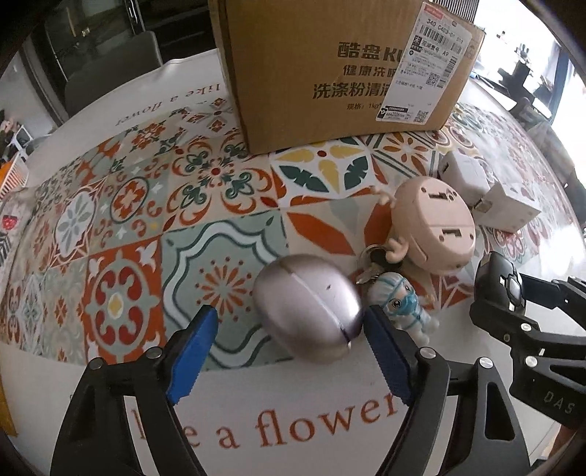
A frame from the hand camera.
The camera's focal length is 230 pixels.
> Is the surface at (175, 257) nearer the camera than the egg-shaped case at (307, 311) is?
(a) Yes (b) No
(b)
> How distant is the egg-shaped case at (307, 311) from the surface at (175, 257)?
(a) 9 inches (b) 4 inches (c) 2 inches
(b)
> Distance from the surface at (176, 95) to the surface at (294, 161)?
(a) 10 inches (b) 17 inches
(a)
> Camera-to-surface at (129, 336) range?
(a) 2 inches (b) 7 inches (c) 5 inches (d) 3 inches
(c)
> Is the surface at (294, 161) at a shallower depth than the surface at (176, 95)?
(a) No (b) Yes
(b)
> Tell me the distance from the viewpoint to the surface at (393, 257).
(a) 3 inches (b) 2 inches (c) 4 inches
(c)
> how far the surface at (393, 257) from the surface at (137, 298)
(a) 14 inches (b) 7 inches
(b)
